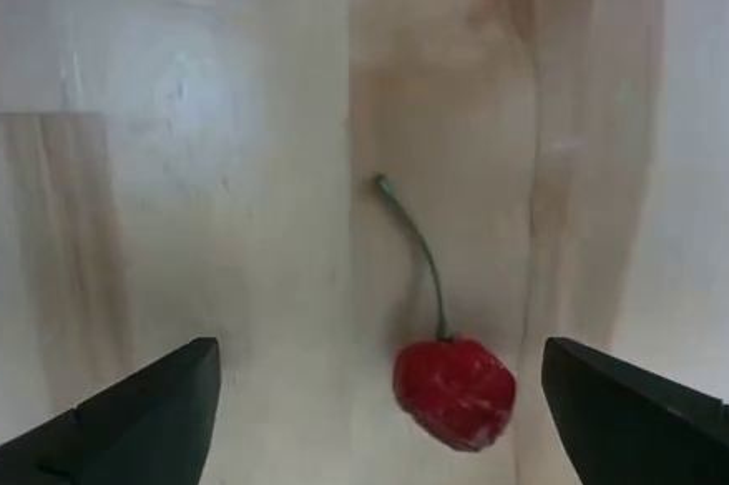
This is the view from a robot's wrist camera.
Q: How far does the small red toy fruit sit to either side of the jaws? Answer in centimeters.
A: 0.9 cm to the right
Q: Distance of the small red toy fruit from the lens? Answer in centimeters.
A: 9.8 cm
